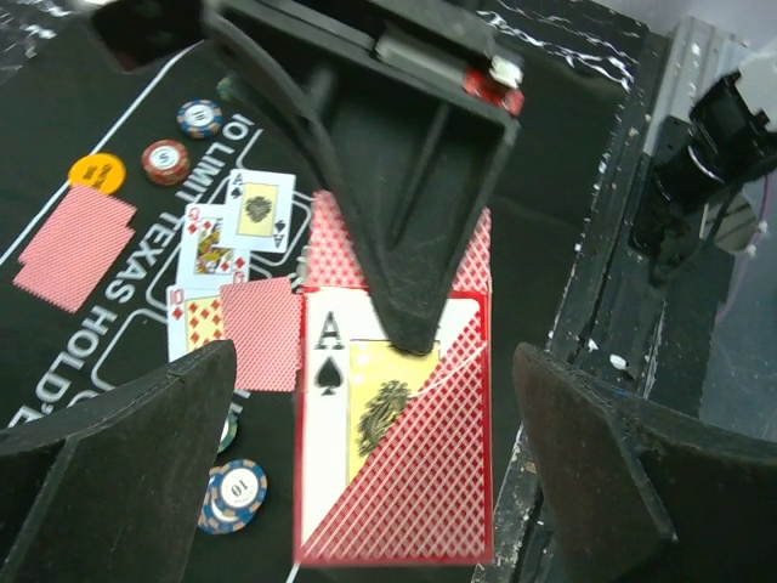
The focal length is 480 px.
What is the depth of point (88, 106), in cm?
47.9
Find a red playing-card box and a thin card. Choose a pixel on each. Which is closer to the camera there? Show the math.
Red playing-card box: pixel (410, 503), depth ≈ 15.2 cm
Thin card: pixel (257, 219), depth ≈ 45.7 cm
Compare the depths: 15.2 < 45.7
Answer: red playing-card box
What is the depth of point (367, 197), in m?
0.158
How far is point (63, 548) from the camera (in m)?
0.071
